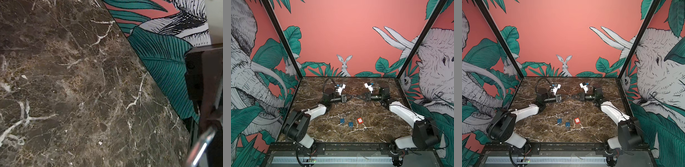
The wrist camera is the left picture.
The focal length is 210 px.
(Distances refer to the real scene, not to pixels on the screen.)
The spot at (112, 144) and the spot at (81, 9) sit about 30.7 centimetres from each other.
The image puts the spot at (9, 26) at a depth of 37.1 centimetres.
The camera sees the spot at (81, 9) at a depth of 53.8 centimetres.
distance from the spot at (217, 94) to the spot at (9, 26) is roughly 34.0 centimetres
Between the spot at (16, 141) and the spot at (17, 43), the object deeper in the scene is the spot at (17, 43).
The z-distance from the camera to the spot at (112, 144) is 41.6 centimetres.
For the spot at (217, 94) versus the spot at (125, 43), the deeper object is the spot at (125, 43).
